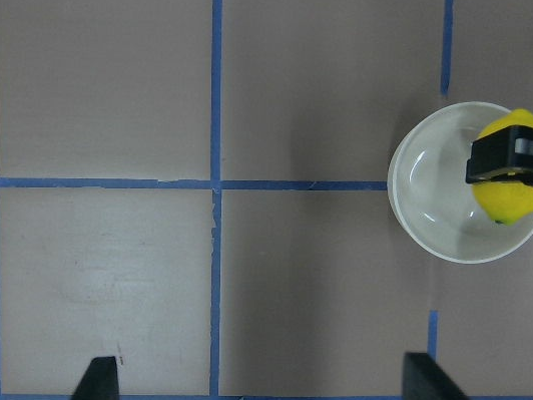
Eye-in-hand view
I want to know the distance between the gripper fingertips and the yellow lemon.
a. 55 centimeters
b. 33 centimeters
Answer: b
